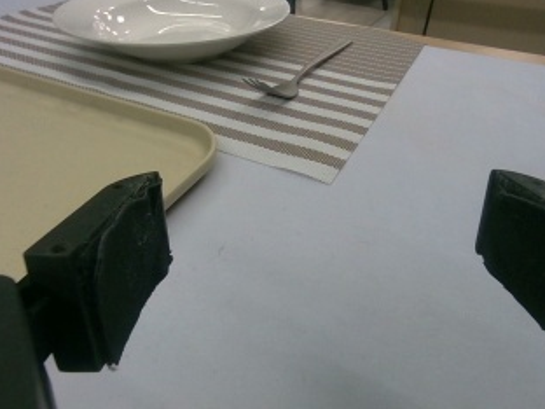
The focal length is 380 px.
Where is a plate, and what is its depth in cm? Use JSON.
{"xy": [161, 25], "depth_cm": 40.1}
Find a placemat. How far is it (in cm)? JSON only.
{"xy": [297, 133], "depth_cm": 25.9}
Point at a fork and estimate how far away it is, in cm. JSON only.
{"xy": [285, 90], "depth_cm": 30.0}
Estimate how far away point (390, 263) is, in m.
0.174
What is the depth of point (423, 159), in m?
0.238
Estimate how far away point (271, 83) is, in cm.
32.0
